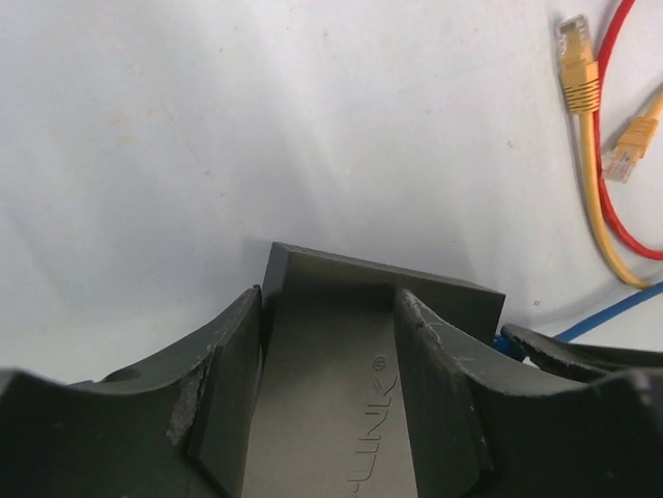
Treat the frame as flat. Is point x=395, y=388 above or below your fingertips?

Below

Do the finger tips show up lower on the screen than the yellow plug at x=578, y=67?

Yes

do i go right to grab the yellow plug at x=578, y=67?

Yes

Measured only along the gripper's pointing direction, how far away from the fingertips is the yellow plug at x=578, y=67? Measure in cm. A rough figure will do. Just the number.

10

